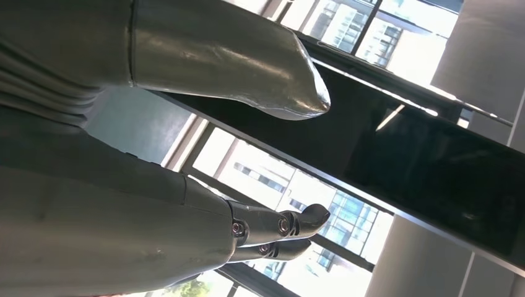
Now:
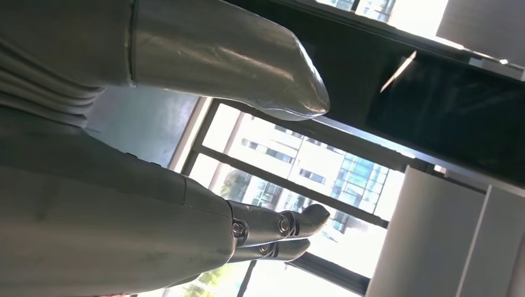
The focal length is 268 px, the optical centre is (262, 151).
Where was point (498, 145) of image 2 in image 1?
[482, 210]
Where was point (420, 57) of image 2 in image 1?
[406, 111]
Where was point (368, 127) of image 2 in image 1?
[346, 177]
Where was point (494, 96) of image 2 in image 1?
[478, 159]
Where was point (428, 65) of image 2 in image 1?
[413, 120]
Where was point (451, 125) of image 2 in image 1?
[433, 184]
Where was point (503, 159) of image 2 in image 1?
[486, 227]
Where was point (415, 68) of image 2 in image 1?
[400, 121]
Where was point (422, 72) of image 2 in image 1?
[406, 126]
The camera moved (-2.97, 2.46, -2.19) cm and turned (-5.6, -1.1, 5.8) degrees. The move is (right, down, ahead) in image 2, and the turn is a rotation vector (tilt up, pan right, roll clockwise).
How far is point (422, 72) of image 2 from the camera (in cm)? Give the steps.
In image 1: (406, 126)
Lens distortion: small
Without the rotation = (406, 126) rotated by (5.6, 1.1, -5.8) degrees = (410, 84)
Disparity in x = 410 − 422 = -12 px
Pixels from centre = 410 − 262 = 148 px
Depth = (focal length × move right − pixels from centre × move ahead) ÷ disparity = (268 × (-2.97) − 148 × (-2.19)) ÷ (-12) = (-795.96 − (-324.12)) ÷ (-12) = -471.84 ÷ (-12) = 39.3 cm
